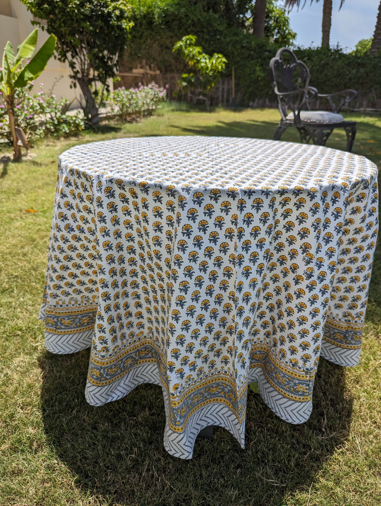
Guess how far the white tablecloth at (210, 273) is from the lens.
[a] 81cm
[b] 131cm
b
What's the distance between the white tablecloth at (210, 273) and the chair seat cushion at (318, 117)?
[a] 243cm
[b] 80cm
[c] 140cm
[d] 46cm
a
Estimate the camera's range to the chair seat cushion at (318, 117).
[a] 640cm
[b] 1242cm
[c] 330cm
c
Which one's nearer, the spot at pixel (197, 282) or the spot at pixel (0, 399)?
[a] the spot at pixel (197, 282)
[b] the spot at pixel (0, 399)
a
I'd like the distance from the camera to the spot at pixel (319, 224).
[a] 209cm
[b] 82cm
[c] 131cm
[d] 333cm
c
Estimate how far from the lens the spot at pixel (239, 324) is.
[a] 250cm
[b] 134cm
b
